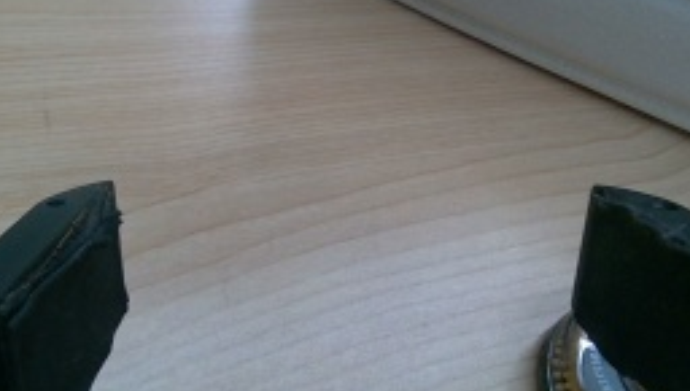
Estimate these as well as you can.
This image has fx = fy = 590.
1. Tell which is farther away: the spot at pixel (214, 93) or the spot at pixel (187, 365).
the spot at pixel (214, 93)
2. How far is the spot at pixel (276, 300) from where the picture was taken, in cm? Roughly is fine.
approx. 16 centimetres
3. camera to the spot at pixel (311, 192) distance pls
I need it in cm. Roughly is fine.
approx. 18 centimetres
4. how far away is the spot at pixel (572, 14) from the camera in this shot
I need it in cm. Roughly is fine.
approx. 21 centimetres
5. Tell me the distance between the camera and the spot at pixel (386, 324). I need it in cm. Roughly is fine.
approx. 16 centimetres
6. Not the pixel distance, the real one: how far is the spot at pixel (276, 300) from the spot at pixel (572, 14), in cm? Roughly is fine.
approx. 14 centimetres
